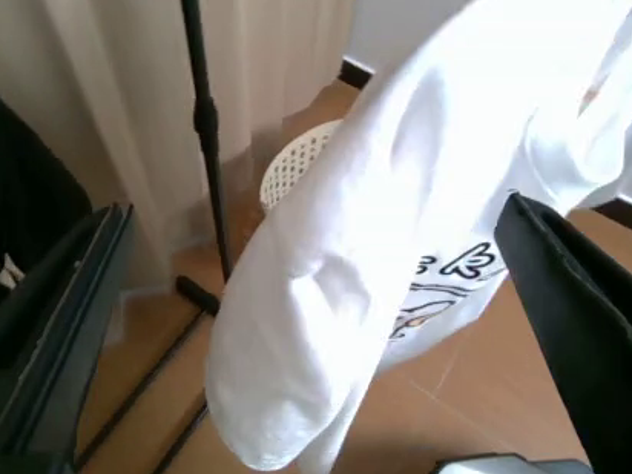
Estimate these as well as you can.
which farther the spot at pixel (x=105, y=157) or the spot at pixel (x=128, y=353) - The spot at pixel (x=128, y=353)
the spot at pixel (x=548, y=273) camera distance - 13.2 cm
closest between the spot at pixel (x=241, y=6) and the spot at pixel (x=160, y=395) - The spot at pixel (x=241, y=6)
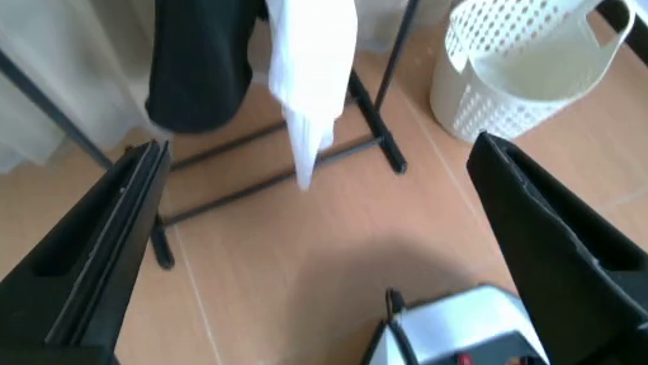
which farther the spot at pixel (x=114, y=17) or the spot at pixel (x=1, y=249) - The spot at pixel (x=1, y=249)
the spot at pixel (x=497, y=260) camera distance - 120.8 cm
closest between the spot at pixel (x=403, y=202) and the spot at pixel (x=292, y=342) - The spot at pixel (x=292, y=342)
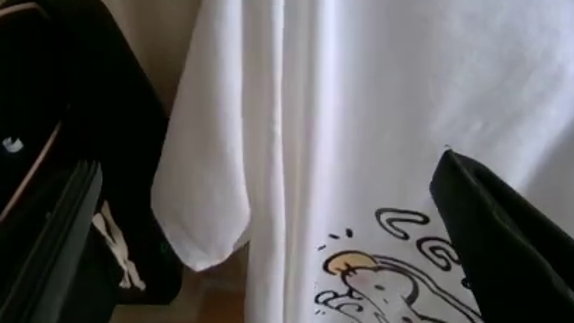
which farther the spot at pixel (x=110, y=61) or the spot at pixel (x=24, y=157) - The spot at pixel (x=110, y=61)
the spot at pixel (x=80, y=20) camera distance - 41.8 cm
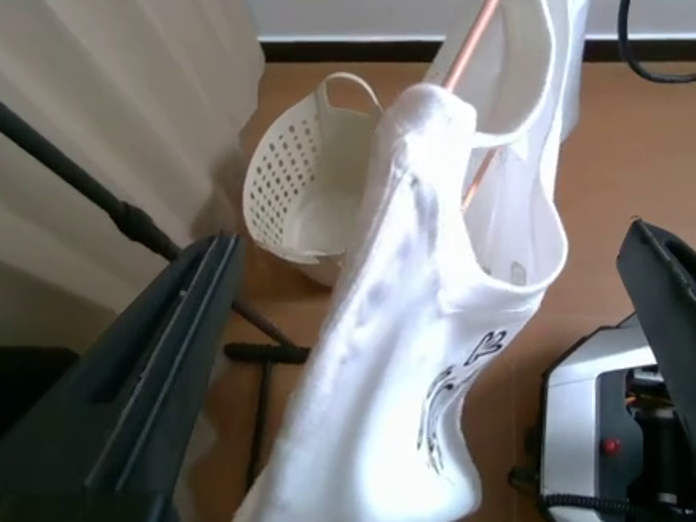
which farther the spot at pixel (x=650, y=510) or the spot at pixel (x=345, y=213) - The spot at pixel (x=345, y=213)
the spot at pixel (x=390, y=26) camera distance - 164.4 cm
